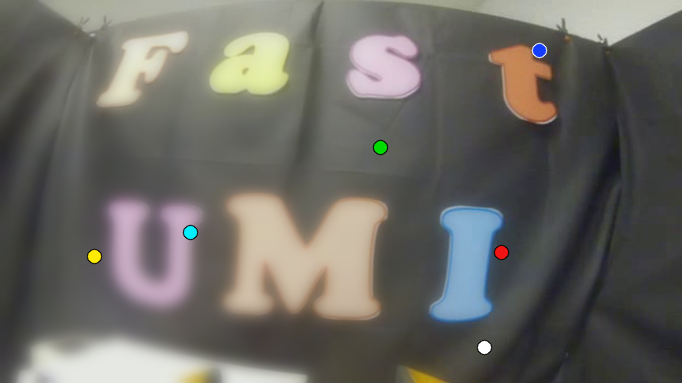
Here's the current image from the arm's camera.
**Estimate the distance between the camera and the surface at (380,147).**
Around 857 millimeters

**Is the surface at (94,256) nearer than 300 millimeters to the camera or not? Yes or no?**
No

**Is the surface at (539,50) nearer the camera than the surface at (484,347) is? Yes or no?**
No

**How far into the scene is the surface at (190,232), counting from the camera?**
Around 775 millimeters

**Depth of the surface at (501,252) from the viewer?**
Around 807 millimeters

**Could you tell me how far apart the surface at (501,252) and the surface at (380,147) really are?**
Around 421 millimeters

